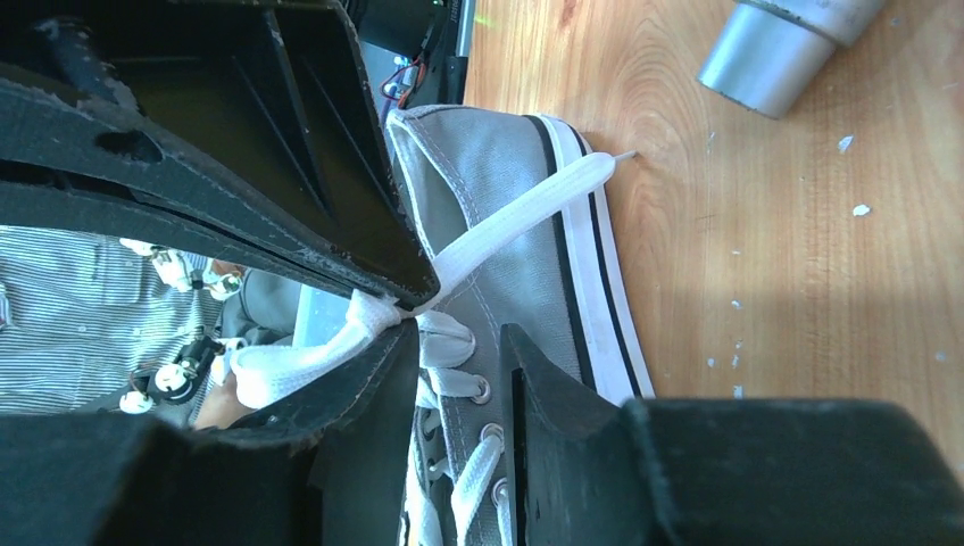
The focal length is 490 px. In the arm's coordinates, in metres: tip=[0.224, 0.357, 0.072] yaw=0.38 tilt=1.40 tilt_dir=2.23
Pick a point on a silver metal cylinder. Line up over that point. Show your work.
Silver metal cylinder: pixel (781, 36)
Spot straight below the gripper: (602, 350)
Gap right in the picture ≈ 0.092 m
Gap up in the picture ≈ 0.055 m
Picture right, in the arm's axes = (cos(yaw), sin(yaw)) = (cos(0.38), sin(0.38)) = (0.929, 0.371)
Picture up, in the arm's axes = (-sin(yaw), cos(yaw)) = (-0.371, 0.929)
Move = gap right × picture right + gap up × picture up = 0.092 × (0.929, 0.371) + 0.055 × (-0.371, 0.929) = (0.065, 0.085) m
New position = tip + move = (0.224, 0.357) + (0.065, 0.085) = (0.289, 0.442) m
Distance to move = √(0.065² + 0.085²) = 0.107 m
Lined up to begin with (within 0.02 m)? 0.107 ≥ 0.02, so no
